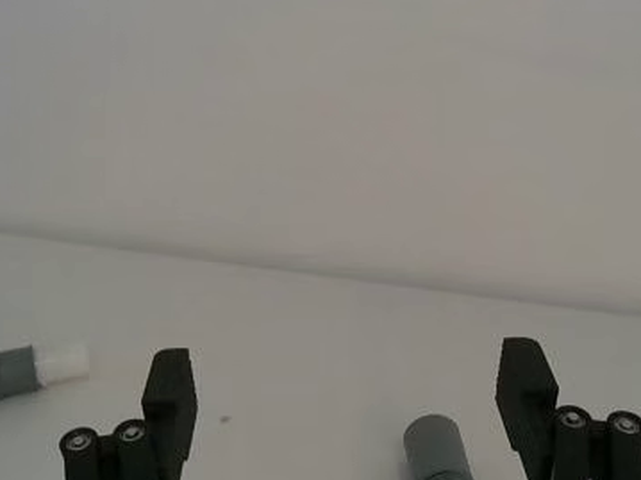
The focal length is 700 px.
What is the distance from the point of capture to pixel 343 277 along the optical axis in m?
0.494

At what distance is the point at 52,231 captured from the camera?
521 millimetres

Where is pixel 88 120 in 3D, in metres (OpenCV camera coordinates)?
(-0.154, -0.079, 0.472)

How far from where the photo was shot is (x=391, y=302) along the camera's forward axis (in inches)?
18.12

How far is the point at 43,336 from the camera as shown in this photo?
1.355 feet

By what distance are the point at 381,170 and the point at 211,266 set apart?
135mm

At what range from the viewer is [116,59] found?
0.447 m

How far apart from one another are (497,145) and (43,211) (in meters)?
0.322

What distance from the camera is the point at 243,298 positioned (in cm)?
45.7

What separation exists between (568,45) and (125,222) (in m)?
0.313

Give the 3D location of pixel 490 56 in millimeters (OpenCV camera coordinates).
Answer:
(97, -104, 408)

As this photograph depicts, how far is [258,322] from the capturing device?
435 millimetres

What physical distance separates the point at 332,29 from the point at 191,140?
0.389 feet

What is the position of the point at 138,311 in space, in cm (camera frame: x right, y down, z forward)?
(-11.5, 4.5, 44.0)

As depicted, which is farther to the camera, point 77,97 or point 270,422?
point 77,97

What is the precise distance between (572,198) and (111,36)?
0.993 ft

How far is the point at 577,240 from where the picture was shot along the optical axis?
45.2cm

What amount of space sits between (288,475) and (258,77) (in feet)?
0.784

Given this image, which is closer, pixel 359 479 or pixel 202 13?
pixel 359 479

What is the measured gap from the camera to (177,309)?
1.451 feet
